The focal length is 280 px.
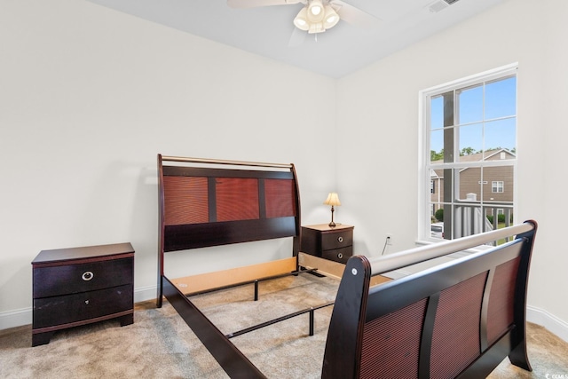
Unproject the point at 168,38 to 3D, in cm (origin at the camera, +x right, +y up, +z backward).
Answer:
(-120, 156, -293)

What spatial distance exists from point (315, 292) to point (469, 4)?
3.06 m

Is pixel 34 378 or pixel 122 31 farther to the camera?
pixel 122 31

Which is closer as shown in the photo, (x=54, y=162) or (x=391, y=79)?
(x=54, y=162)

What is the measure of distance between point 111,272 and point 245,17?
101 inches

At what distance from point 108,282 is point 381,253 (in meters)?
2.99

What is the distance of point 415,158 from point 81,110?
344 centimetres

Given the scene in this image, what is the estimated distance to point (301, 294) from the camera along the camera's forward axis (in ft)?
9.53

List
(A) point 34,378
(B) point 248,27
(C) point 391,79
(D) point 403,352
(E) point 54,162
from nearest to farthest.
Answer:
(D) point 403,352 → (A) point 34,378 → (E) point 54,162 → (B) point 248,27 → (C) point 391,79

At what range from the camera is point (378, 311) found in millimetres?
894

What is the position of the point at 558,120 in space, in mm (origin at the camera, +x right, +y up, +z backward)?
(2075, 523, -2141)

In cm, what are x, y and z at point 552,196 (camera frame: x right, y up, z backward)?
(209, -6, -220)

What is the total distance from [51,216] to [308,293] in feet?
8.00

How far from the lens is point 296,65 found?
12.5ft

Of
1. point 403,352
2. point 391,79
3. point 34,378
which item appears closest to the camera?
point 403,352

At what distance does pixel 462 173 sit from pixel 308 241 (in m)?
1.90

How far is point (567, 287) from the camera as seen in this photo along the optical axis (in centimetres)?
210

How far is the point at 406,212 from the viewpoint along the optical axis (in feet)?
11.1

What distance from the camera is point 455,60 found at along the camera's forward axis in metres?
2.88

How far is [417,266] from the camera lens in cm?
324

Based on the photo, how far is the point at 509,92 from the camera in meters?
2.62

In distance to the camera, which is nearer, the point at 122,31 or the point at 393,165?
the point at 122,31

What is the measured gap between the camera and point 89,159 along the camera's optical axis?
2.56 metres
